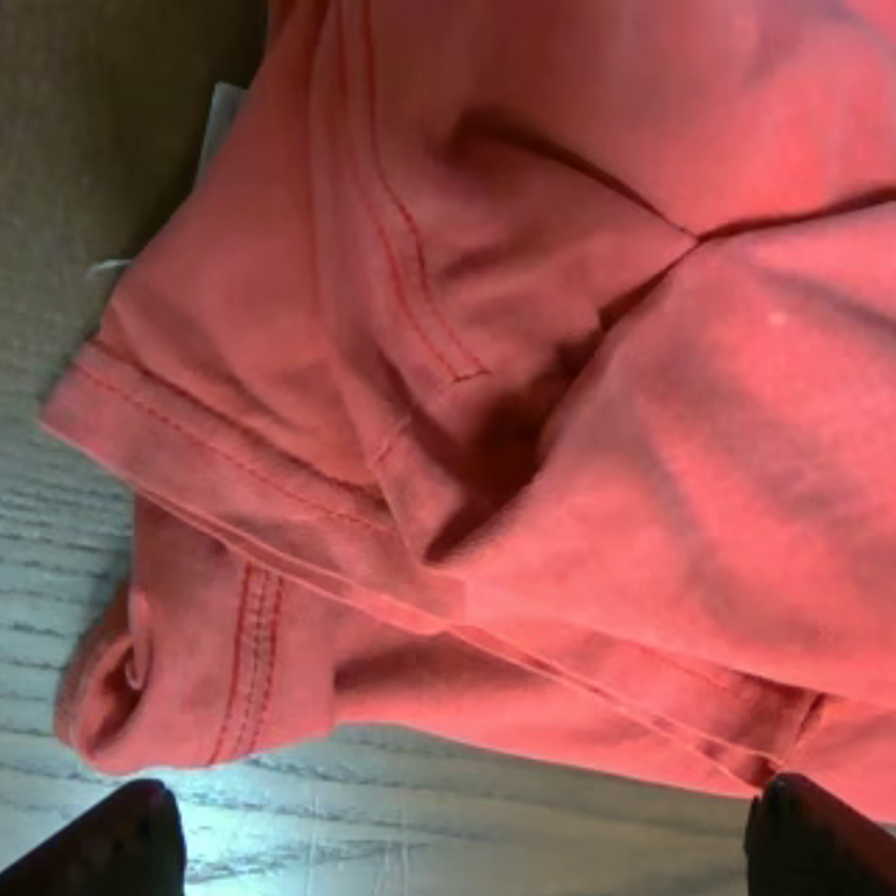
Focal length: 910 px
Give me the depth of the red garment @ (648, 308).
Answer: I'd say 0.181 meters.
Determine the vertical component, in the gripper camera image, of the red garment @ (648, 308)'s offset from the gripper's pointing line.
Answer: About 0.028 meters up.
teleop check: sideways distance from claw to the red garment @ (648, 308)?
Answer: About 0.037 meters right.
